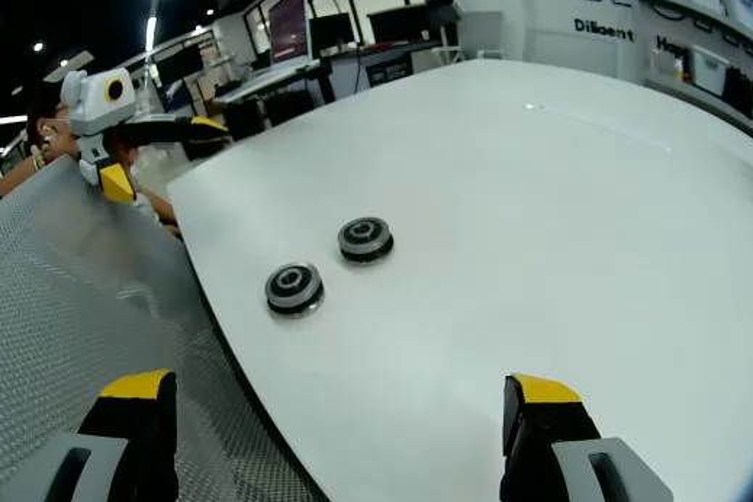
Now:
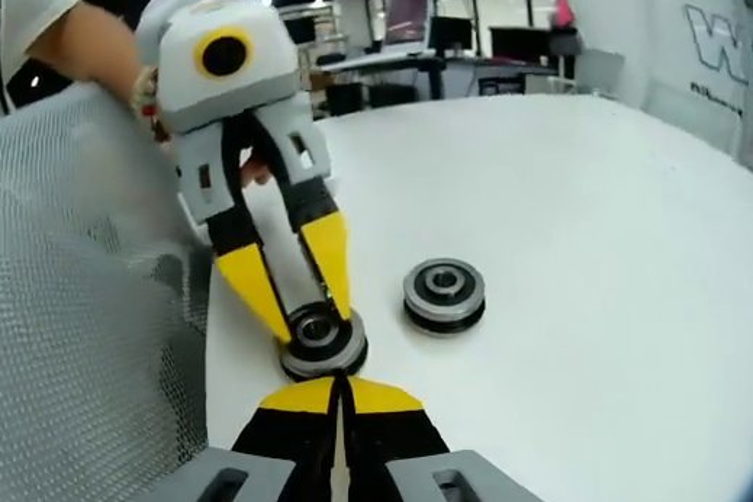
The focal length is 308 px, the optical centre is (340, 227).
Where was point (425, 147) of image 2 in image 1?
[327, 147]
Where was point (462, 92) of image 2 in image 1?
[351, 85]
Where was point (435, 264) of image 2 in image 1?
[354, 223]
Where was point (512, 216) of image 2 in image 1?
[402, 179]
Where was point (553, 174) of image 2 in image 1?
[432, 140]
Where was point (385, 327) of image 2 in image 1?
[331, 267]
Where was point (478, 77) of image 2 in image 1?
[364, 66]
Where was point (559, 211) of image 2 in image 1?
[438, 165]
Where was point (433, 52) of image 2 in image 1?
[318, 62]
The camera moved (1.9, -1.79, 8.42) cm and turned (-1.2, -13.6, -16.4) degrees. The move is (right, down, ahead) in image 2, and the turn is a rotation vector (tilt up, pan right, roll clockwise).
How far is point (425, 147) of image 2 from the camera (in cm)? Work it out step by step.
Same point in image 1: (327, 147)
Lens distortion: small
With the camera's turn undone = (327, 147) rotated by (1.2, 13.6, 16.4) degrees = (425, 148)
Shift in y = 148 - 147 = 1 px, too small to triangulate
Depth by eye: about 36.9 cm
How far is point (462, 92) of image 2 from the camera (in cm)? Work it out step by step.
Same point in image 1: (351, 85)
Lens distortion: too large to triangulate
Depth by eye: about 190.1 cm
